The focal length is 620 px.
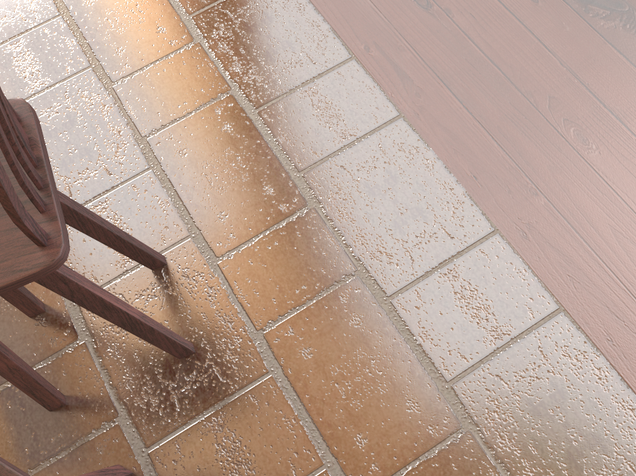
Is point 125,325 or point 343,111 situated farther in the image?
point 343,111

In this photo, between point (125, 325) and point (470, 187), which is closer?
point (125, 325)

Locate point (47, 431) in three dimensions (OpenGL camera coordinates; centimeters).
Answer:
(-78, -56, -178)

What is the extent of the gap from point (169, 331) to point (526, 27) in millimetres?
1632

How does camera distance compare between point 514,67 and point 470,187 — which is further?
point 514,67

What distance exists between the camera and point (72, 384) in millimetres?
1832

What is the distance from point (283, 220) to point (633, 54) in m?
1.36

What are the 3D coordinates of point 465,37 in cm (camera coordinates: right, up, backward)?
(53, 73, -223)

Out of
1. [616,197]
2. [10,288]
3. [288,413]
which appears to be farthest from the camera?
[616,197]

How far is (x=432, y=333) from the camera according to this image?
1.82 meters

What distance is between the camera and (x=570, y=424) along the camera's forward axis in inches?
67.0

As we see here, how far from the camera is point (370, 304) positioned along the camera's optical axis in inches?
73.6

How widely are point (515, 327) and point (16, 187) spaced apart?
1369 millimetres

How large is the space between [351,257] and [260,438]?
0.60 meters

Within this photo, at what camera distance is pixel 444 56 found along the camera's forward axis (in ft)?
7.24

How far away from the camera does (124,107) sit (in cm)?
221

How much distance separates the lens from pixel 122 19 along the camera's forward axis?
7.77 feet

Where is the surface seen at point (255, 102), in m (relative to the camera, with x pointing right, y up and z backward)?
(-0.22, 0.48, -2.18)

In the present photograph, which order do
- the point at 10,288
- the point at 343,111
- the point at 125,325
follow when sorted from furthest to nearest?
the point at 343,111
the point at 125,325
the point at 10,288

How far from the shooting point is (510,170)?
2014 mm

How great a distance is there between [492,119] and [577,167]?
1.04 ft

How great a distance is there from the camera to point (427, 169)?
80.2 inches

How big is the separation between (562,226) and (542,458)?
698 millimetres
